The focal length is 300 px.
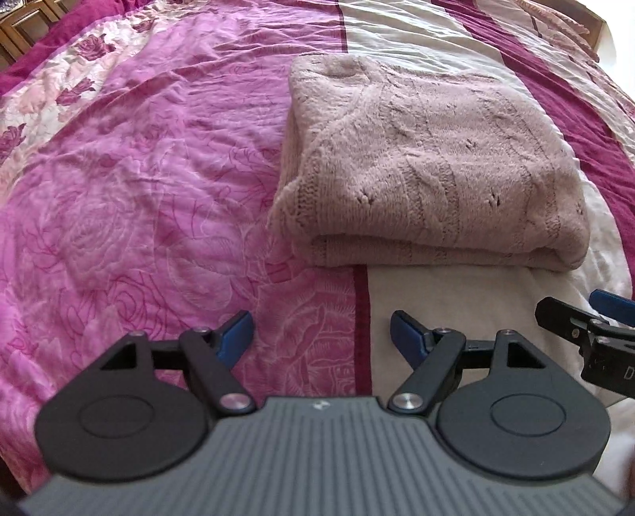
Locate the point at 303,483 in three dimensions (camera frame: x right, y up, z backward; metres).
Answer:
(-0.003, -0.040, -0.038)

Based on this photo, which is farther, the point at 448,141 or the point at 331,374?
the point at 448,141

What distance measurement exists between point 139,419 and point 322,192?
4.47 inches

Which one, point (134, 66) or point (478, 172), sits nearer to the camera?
point (478, 172)

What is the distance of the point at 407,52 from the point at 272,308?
42.1 centimetres

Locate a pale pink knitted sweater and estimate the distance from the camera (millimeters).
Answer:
[429, 167], 149 millimeters

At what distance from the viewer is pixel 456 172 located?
0.150m

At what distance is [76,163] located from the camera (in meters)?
0.238

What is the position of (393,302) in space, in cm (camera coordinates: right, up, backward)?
(4.3, -3.4, -16.9)

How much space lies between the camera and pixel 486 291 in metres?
0.168

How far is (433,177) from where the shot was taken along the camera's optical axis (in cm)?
14.6

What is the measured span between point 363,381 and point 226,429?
0.358 ft

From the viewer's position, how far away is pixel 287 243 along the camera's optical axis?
0.184 m

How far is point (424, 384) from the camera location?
0.216ft

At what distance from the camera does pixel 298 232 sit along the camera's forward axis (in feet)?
0.462

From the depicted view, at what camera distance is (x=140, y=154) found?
0.229 metres

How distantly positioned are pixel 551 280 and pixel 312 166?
188mm
